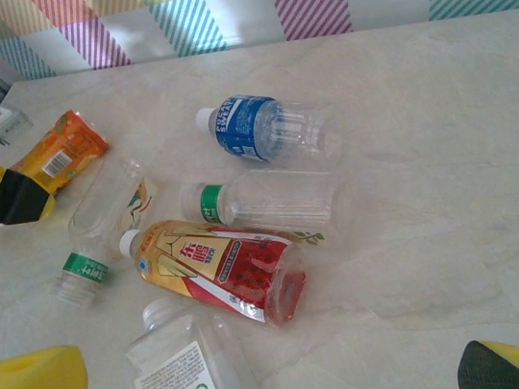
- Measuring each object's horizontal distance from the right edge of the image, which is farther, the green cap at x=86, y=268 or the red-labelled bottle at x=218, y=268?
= the green cap
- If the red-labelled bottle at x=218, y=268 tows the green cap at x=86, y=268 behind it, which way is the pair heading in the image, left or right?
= right
